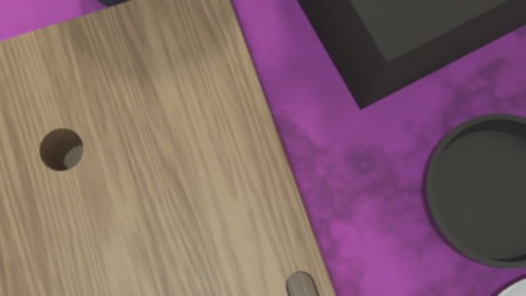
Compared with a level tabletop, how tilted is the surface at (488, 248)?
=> 0 deg
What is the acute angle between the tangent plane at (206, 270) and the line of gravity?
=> 90 deg
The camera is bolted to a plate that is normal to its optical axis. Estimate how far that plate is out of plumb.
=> 78 deg
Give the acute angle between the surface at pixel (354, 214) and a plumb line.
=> 90 deg
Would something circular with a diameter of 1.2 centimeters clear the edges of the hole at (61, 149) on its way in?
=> Yep
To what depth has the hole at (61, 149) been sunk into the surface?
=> 3.3 centimeters
